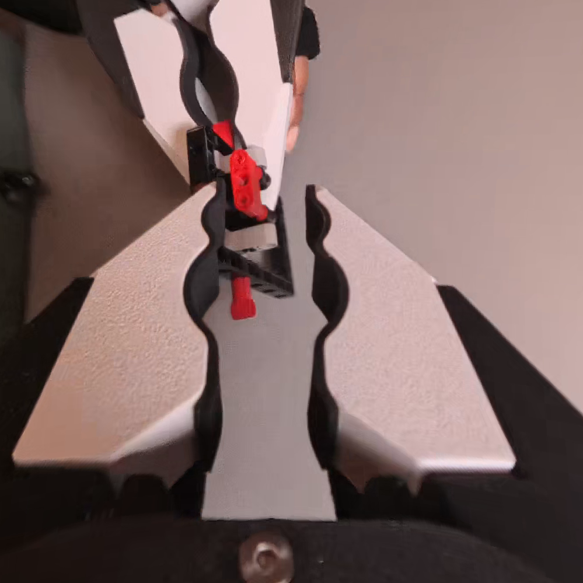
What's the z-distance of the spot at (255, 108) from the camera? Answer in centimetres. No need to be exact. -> 18 cm
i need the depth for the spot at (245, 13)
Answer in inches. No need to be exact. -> 7 in
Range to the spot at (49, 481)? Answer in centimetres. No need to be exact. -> 6 cm
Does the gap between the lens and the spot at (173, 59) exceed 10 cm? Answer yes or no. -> yes
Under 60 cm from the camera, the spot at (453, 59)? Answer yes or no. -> yes
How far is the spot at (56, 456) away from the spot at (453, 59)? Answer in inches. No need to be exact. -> 10 in
